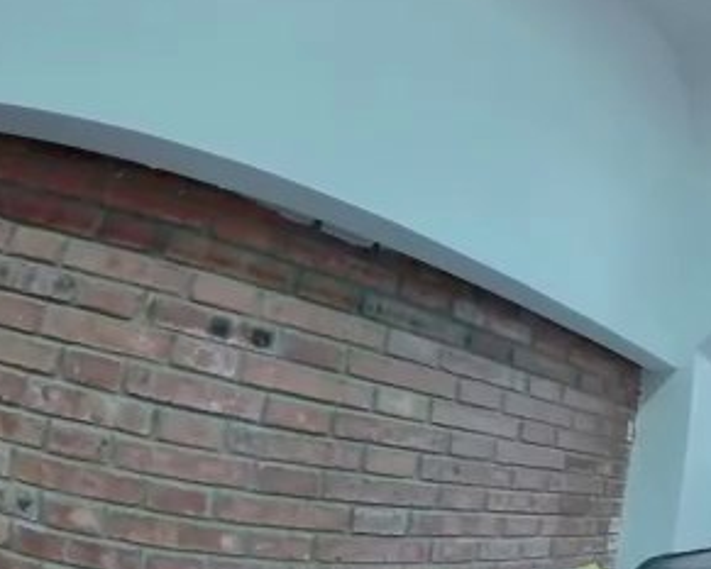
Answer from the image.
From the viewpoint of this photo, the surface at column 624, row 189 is 0.864 m away.
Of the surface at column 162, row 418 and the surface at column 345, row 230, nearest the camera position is the surface at column 162, row 418.
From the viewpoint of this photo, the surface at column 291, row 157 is 0.628 m away.
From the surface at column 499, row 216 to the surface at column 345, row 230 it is 0.296 m.
